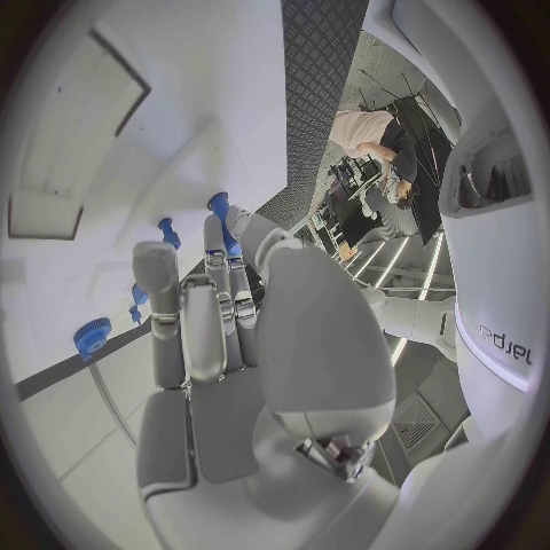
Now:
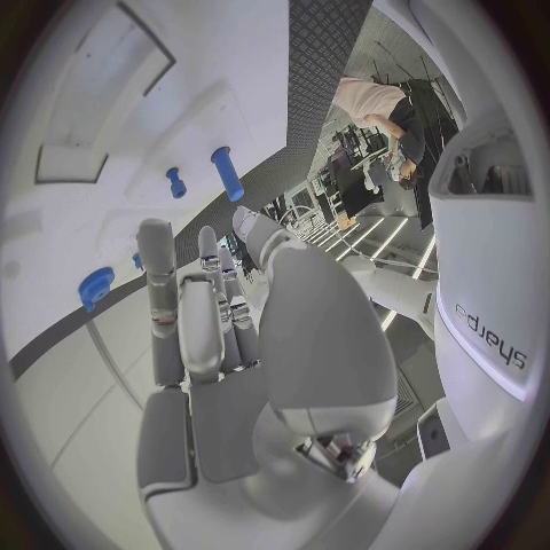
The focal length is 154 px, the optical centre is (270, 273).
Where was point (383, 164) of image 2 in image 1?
[378, 189]
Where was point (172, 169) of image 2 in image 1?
[165, 219]
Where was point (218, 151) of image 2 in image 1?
[215, 198]
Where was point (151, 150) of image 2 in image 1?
[139, 200]
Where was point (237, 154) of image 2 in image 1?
[236, 199]
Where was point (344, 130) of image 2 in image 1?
[338, 163]
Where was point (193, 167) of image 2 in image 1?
[187, 217]
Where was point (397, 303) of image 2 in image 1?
[412, 330]
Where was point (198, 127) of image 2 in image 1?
[191, 173]
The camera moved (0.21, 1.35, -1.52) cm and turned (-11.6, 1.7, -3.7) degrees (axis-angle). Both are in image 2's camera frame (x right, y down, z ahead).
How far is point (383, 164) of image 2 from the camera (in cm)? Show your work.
In image 1: (378, 189)
Lens distortion: too large to triangulate
Estimated depth ≈ 179.7 cm
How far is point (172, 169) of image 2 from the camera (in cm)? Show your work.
In image 1: (165, 219)
Lens distortion: too large to triangulate
Estimated depth ≈ 10.4 cm
